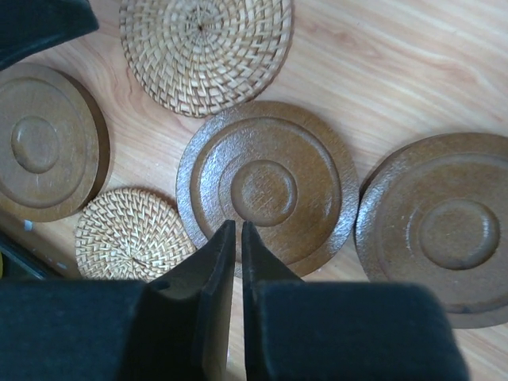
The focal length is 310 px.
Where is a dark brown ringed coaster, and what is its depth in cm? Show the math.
Location: (53, 131)
Edges: (54, 71), (54, 220)
Apparent span = 220 - 71 = 149 px
Actual span ≈ 10.4 cm
Distance = focal length * actual span / apparent span = 310 * 10.4 / 149 = 21.6 cm
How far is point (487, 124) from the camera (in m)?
0.16
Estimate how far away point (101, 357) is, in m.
0.03
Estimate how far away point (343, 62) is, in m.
0.17
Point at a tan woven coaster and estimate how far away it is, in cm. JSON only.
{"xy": [203, 55], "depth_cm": 18.6}
